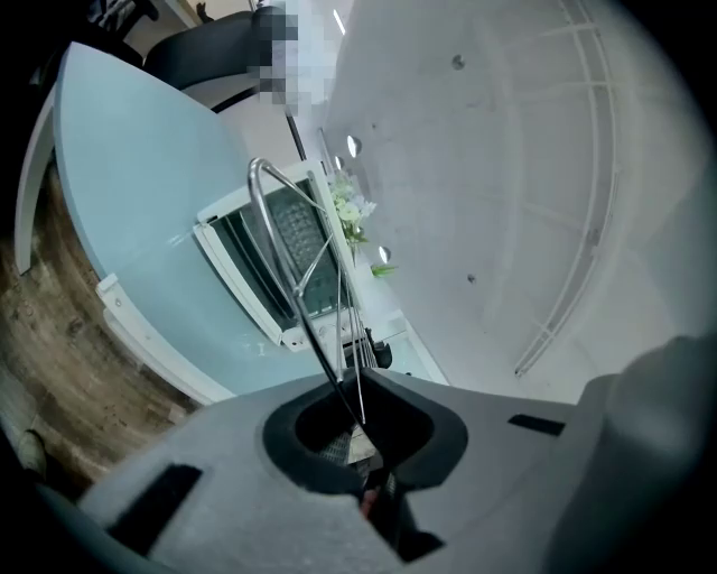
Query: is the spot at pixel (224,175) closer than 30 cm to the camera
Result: No.
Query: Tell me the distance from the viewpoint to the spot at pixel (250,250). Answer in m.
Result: ~0.351 m.
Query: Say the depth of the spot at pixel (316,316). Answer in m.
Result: ~0.443 m.
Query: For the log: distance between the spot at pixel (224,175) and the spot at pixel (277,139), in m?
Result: ~0.422 m.
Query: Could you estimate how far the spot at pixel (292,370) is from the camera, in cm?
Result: ~45.3 cm.
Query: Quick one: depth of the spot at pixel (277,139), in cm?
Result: ~60.8 cm.
